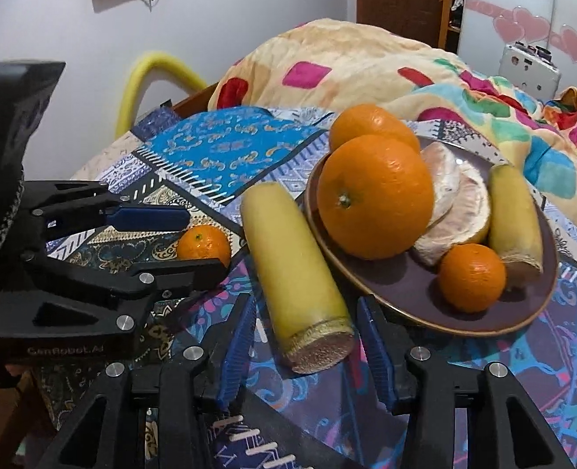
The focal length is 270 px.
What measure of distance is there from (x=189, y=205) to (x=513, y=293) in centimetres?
24.1

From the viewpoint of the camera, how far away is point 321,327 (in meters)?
0.105

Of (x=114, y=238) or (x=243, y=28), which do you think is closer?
(x=114, y=238)

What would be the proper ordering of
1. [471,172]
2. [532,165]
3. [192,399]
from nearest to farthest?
[192,399] → [471,172] → [532,165]

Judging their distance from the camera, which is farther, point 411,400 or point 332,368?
point 332,368

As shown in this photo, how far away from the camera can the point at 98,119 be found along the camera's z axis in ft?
2.912

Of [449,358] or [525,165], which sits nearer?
[449,358]

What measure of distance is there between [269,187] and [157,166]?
0.163m

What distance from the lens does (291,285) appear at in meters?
0.120

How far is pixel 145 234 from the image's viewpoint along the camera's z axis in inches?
7.60

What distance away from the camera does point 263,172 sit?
22.9 centimetres

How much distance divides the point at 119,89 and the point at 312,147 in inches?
45.39

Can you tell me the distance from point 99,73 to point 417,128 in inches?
47.13

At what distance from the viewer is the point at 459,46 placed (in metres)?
1.221

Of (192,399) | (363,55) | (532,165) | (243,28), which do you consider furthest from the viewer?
(243,28)

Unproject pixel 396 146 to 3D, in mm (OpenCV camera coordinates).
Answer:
(51, -42, 118)

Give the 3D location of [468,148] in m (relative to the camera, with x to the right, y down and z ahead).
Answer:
(0.236, -0.115, 0.288)

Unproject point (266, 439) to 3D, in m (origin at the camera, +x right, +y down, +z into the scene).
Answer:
(-0.012, 0.092, 0.097)

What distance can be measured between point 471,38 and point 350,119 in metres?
1.932

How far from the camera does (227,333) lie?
0.090 metres

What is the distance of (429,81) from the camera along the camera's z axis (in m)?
0.464

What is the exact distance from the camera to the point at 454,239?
0.441 feet

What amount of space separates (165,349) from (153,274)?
0.151 feet
